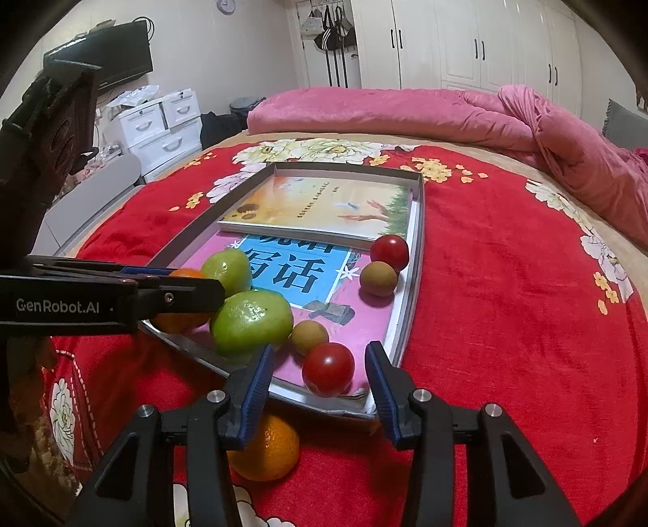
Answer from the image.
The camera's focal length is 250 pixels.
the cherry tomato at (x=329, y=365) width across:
0.03 meters
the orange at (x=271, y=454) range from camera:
0.10 meters
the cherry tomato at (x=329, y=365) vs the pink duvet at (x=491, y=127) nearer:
the cherry tomato
